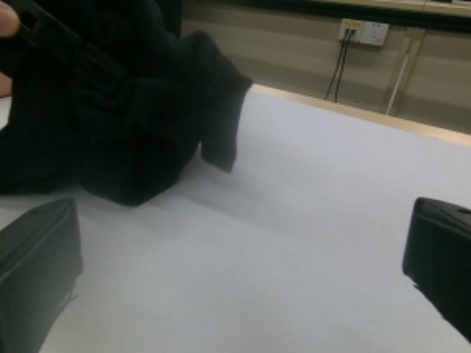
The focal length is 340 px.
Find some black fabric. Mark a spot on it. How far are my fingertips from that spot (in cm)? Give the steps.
Where the fingertips would meet: pixel (236, 212), depth ≈ 11.2 cm
Black fabric: pixel (113, 142), depth ≈ 23.8 cm
Forward = object depth − fingertip depth = 23.8 − 11.2 = 12.6 cm
Right of the fingertips ≈ -7.7 cm
Down from the fingertips ≈ -4.0 cm
Straight-line distance = √(forward² + right² + down²) = √(12.6² + (-7.7)² + (-4.0)²) = 15.3 cm
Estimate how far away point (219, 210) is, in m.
0.250
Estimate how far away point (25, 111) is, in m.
0.232
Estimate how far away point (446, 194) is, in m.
0.285
